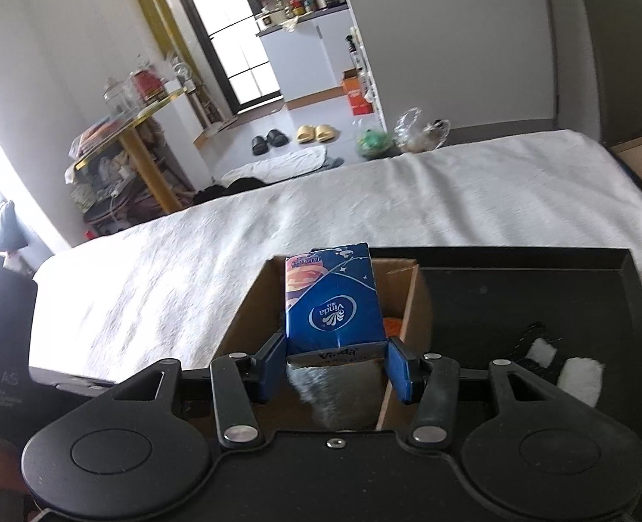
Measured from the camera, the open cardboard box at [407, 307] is 21.3 centimeters away.
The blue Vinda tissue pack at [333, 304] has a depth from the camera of 13.3 centimeters.
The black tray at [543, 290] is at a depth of 26.9 centimeters.
